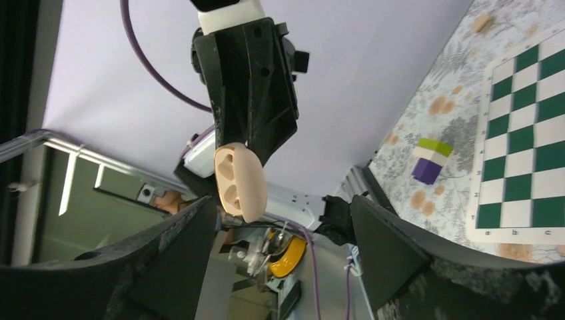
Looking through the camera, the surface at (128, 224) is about 293.2 centimeters away.
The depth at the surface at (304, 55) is 36.3 centimeters.
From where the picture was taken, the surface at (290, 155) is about 91.2 centimeters away.
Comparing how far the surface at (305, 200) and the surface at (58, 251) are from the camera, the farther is the surface at (58, 251).
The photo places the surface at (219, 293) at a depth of 253.6 centimeters.
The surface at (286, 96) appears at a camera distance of 26.4 centimeters.
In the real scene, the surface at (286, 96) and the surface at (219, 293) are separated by 264.1 centimeters, point to point.
